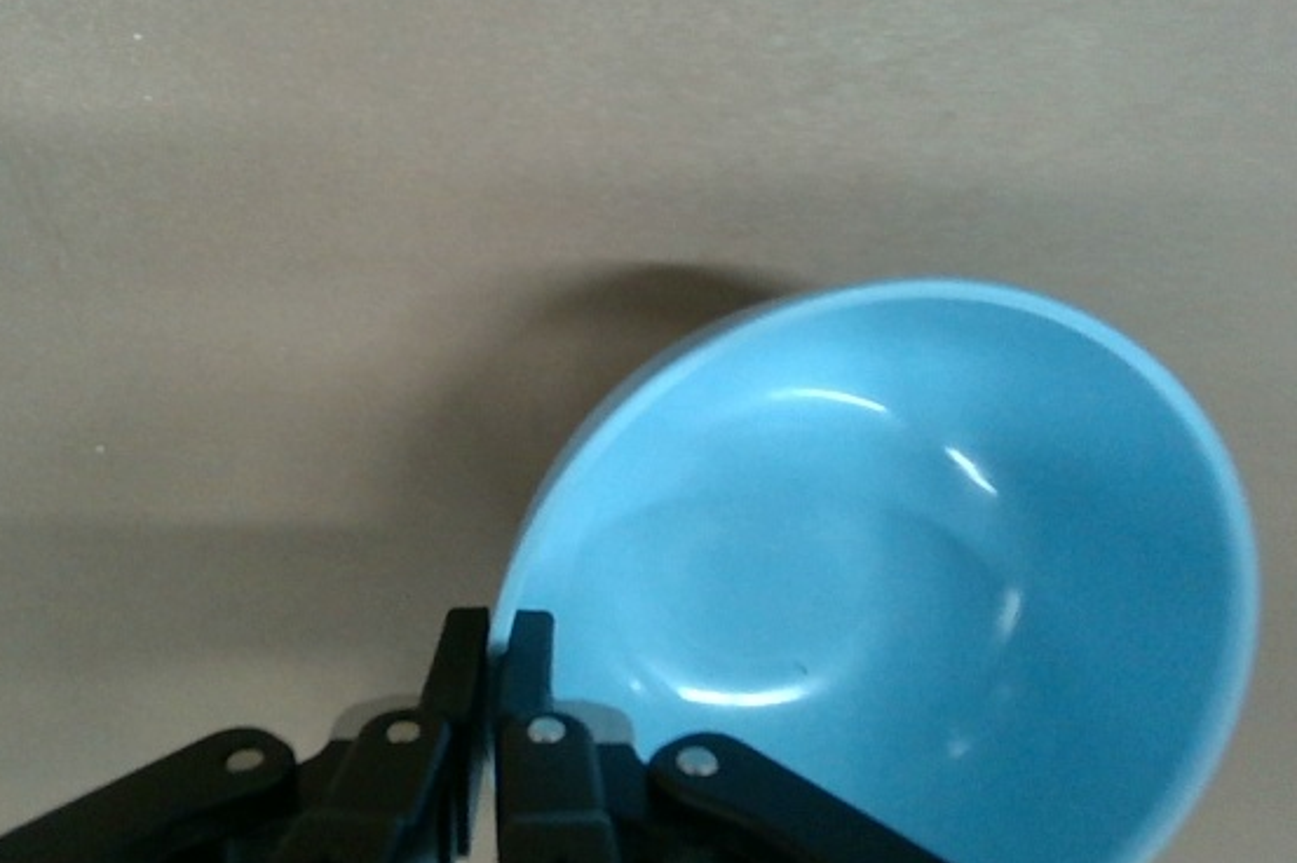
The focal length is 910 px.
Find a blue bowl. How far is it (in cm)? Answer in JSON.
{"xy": [908, 535], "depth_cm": 17.9}
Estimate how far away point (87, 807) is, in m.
0.103
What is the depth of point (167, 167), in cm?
16.3
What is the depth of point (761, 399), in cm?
17.2
